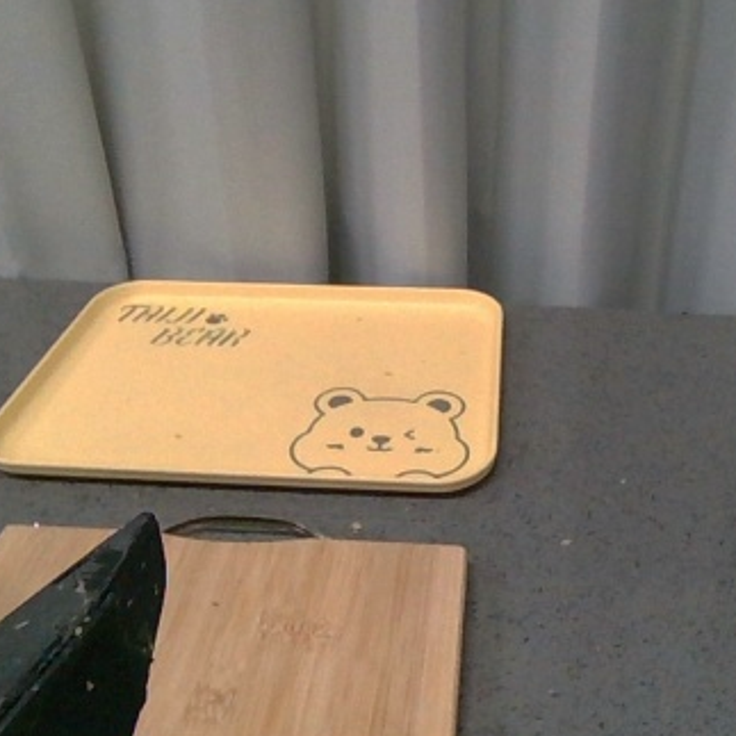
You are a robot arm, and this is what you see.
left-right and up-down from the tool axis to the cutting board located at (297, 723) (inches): 2.6 left, 9.8 down
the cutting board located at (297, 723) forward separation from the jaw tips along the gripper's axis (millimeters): 161
